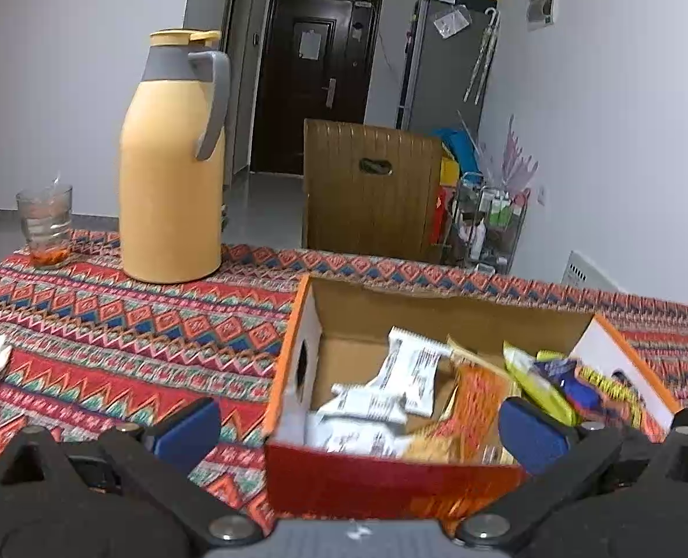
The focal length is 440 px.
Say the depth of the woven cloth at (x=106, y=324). around 409 millimetres
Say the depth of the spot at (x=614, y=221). around 1250 millimetres
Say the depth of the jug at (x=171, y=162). around 457 millimetres
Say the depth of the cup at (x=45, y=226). around 477 millimetres
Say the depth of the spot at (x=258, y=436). around 309 millimetres
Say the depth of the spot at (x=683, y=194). around 908 millimetres
